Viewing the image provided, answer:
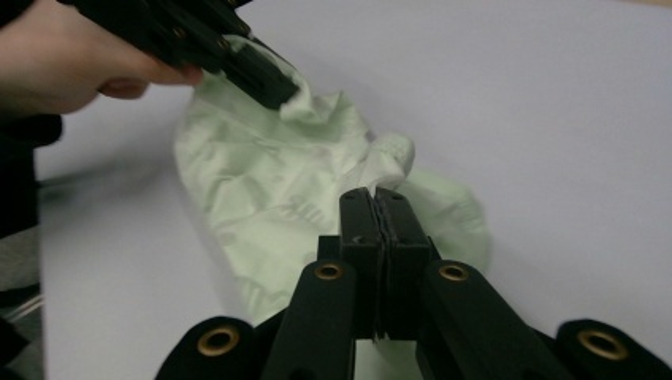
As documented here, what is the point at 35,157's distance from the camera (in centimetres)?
35.6

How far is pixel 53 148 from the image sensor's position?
0.363m

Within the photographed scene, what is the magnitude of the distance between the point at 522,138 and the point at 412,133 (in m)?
0.071

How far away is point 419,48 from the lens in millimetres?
324

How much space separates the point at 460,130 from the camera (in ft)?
0.787

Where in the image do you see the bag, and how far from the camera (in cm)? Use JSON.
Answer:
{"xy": [262, 182], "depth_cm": 19.5}

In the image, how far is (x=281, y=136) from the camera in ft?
0.681

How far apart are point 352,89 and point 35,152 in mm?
340

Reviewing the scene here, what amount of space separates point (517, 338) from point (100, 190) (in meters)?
0.332

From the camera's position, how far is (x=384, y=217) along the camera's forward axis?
9.0cm

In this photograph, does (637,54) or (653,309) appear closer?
(653,309)

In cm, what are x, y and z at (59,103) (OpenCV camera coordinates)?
(-17.9, -5.6, 22.1)

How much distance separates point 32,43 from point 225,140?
0.381ft

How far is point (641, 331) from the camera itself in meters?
0.140

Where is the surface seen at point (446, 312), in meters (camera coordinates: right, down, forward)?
(0.020, 0.022, 0.062)

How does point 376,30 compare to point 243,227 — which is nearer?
point 243,227

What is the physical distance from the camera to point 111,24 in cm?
17.5

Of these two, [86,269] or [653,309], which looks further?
[86,269]
